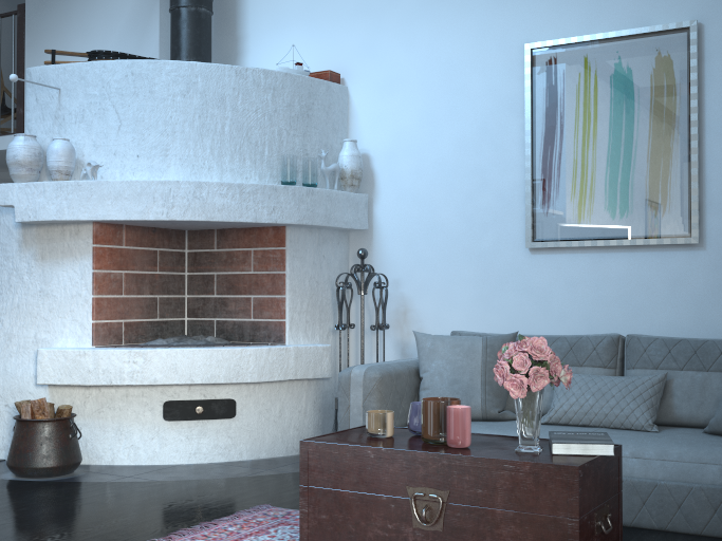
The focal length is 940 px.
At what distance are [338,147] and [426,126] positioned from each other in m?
0.60

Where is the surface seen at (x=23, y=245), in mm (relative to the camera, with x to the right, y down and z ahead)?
(-1984, -146, 5569)

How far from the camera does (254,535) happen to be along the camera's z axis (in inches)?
146

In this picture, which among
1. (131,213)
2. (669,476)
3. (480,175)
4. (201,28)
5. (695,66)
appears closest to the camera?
(669,476)

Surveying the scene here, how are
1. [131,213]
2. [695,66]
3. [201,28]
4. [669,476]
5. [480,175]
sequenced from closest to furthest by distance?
[669,476]
[695,66]
[131,213]
[480,175]
[201,28]

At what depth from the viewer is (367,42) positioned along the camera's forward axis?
6.02 m

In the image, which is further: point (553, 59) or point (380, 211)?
point (380, 211)

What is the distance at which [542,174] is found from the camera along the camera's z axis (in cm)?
535

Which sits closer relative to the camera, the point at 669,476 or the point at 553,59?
the point at 669,476

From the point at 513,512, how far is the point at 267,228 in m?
3.37

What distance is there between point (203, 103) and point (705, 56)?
279 cm

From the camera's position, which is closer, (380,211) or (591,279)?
(591,279)

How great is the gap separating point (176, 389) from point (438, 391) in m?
1.63

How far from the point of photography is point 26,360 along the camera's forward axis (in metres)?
5.48

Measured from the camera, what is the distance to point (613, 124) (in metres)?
5.14

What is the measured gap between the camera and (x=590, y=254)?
17.1 feet

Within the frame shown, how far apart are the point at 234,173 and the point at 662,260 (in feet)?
8.10

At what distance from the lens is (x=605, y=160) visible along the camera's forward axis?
516cm

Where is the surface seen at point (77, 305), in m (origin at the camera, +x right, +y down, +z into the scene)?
(-1.62, 0.20, 5.39)

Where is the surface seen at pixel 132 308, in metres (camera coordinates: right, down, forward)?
(-1.36, 0.22, 5.60)

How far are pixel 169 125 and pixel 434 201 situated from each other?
1638mm

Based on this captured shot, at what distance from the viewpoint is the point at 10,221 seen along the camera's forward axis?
5.64 m

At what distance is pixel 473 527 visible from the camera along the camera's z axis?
105 inches
